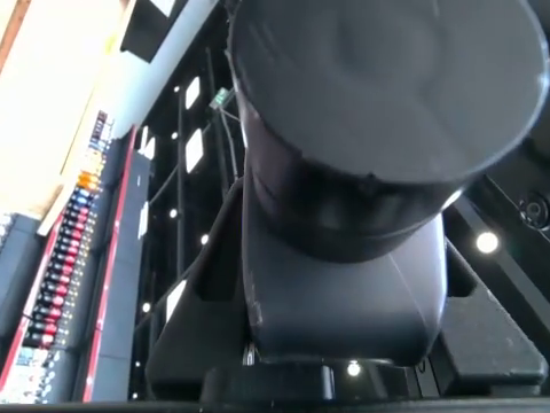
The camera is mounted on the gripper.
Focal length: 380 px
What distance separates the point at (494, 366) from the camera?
7.0cm
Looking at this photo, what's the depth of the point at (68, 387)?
244.3cm
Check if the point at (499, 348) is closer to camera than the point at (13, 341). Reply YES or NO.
YES
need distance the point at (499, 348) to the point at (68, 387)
297.3cm
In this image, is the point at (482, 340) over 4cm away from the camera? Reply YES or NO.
YES
